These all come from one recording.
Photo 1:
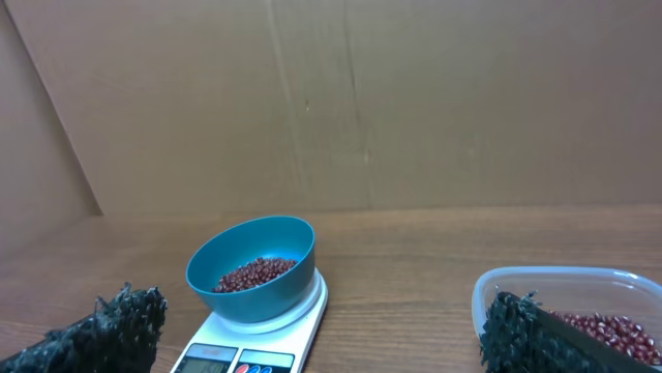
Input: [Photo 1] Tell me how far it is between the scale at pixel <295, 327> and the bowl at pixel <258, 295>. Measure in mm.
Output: About 71 mm, straight-line.
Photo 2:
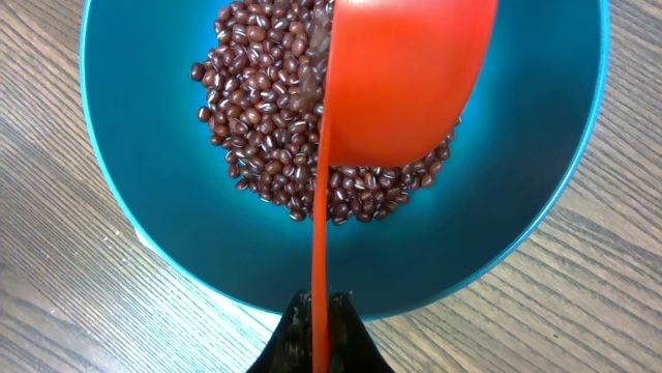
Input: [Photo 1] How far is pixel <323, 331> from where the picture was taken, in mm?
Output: Roughly 420 mm from the viewpoint.
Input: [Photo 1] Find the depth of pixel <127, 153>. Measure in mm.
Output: That's 843 mm.
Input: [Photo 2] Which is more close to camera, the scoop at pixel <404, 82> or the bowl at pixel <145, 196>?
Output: The scoop is closer to the camera.
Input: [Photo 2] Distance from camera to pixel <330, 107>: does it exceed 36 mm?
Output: Yep
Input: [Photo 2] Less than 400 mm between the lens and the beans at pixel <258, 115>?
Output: Yep
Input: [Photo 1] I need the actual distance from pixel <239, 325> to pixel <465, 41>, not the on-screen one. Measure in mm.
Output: It's about 523 mm.
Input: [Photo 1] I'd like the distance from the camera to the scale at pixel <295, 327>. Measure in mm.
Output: Estimated at 402 mm.
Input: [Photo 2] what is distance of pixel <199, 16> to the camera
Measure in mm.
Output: I'd say 151 mm.
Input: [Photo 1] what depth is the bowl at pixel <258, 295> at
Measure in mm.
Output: Looks like 365 mm.
